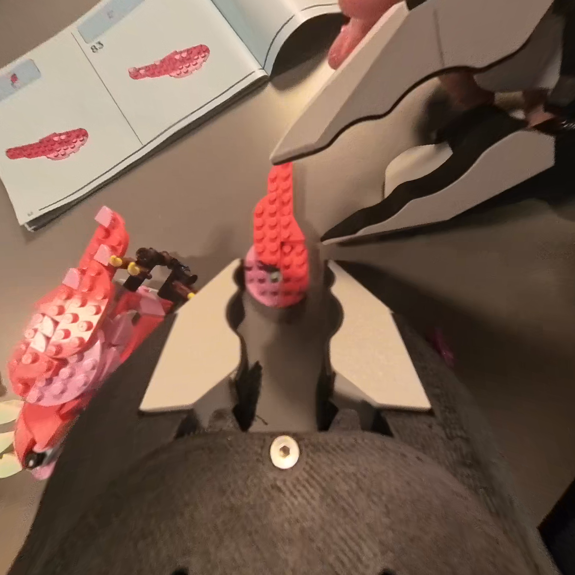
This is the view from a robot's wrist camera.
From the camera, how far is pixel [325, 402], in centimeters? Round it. 14
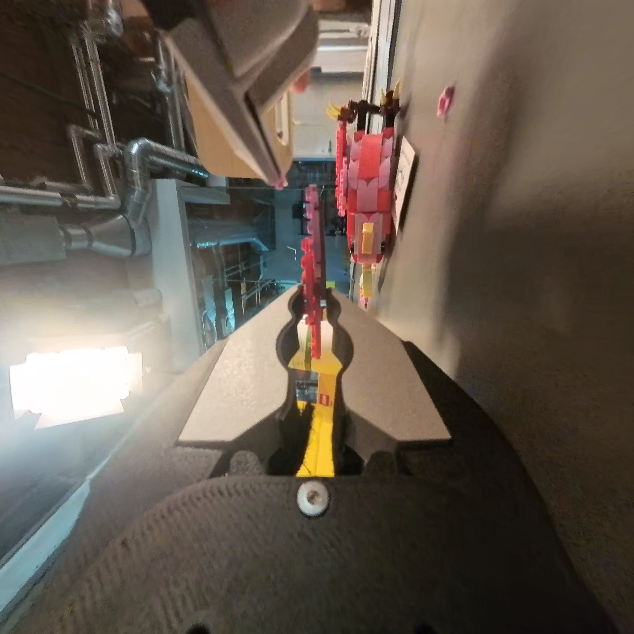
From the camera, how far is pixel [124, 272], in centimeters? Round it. 308
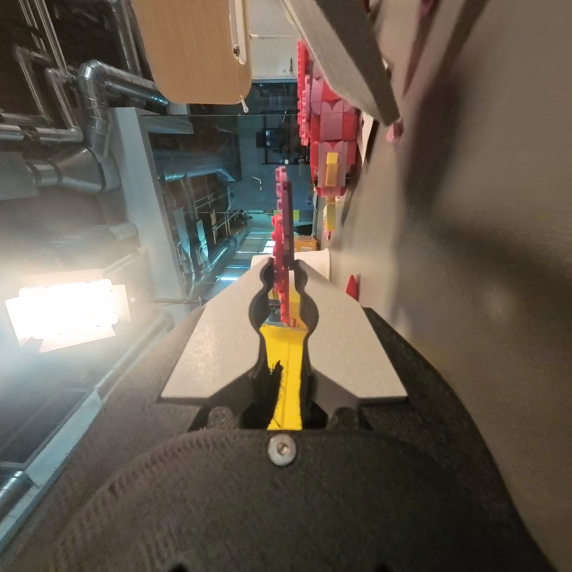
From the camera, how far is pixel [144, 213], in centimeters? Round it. 299
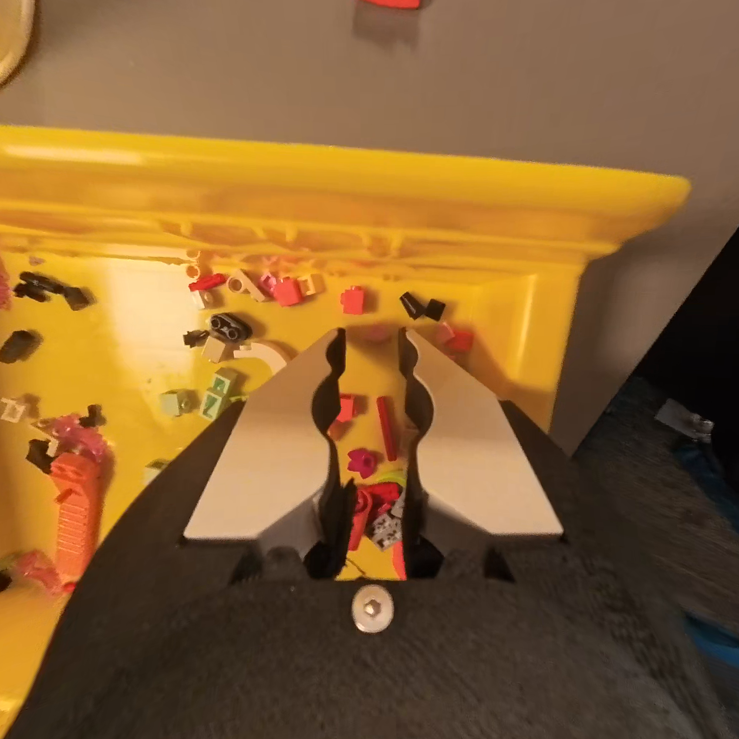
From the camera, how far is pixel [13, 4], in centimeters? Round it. 13
